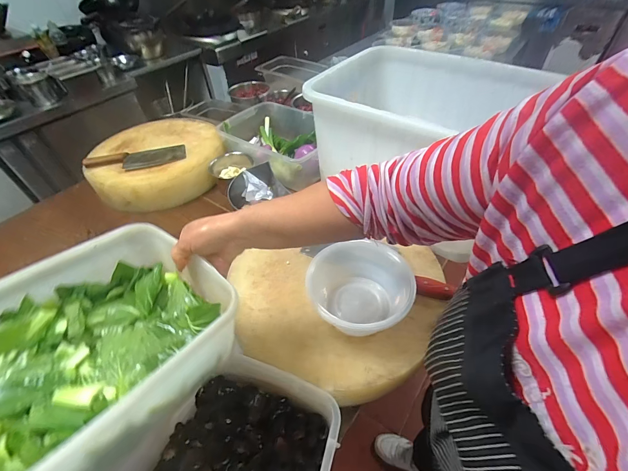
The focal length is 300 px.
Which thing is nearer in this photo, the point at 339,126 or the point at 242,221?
the point at 242,221

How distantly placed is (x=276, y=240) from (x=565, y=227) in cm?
27.8

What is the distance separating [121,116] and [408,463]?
1975 millimetres

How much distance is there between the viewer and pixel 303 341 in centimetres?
50.1

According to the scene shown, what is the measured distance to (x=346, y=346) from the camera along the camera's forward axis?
1.616ft

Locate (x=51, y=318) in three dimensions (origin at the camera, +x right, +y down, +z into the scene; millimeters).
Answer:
(-299, 95, 345)

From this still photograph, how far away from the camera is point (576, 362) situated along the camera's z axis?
7.11 inches

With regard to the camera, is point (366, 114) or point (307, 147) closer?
point (366, 114)

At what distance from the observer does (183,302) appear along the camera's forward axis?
39.2 cm

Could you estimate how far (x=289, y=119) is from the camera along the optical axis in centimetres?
109.2

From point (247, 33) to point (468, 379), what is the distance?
2592 millimetres

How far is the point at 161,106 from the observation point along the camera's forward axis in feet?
6.41

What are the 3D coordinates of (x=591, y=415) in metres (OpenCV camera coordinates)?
(0.159, 0.103, 0.173)

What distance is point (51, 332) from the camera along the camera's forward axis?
34.4 centimetres

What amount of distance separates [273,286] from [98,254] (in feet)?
0.93

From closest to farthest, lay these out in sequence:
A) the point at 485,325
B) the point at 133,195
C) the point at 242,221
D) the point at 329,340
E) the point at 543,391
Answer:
the point at 543,391 → the point at 485,325 → the point at 242,221 → the point at 329,340 → the point at 133,195

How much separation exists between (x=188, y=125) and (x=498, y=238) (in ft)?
3.52

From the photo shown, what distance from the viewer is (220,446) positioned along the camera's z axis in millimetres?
441

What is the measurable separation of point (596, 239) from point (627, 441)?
106mm

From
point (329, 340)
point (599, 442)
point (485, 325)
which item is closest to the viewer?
point (599, 442)

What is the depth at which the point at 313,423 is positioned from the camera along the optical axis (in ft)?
1.49

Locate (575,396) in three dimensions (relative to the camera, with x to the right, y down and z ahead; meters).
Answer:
(0.156, 0.096, 0.180)

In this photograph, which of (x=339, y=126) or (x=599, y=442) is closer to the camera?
(x=599, y=442)
